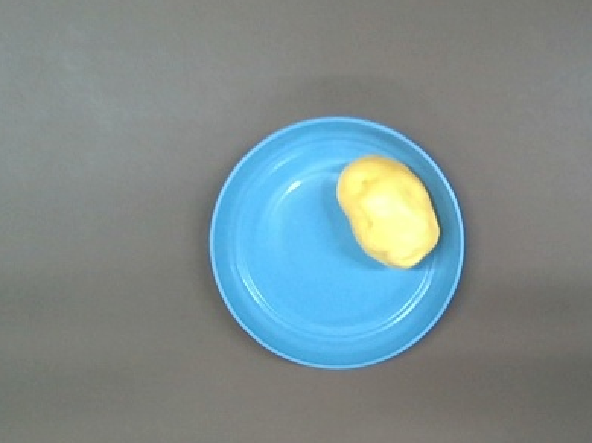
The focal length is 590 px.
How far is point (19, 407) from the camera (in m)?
0.481
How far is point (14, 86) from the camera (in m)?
0.451
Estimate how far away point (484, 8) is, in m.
0.463
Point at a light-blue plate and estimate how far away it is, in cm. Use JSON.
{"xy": [300, 283], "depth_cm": 47.2}
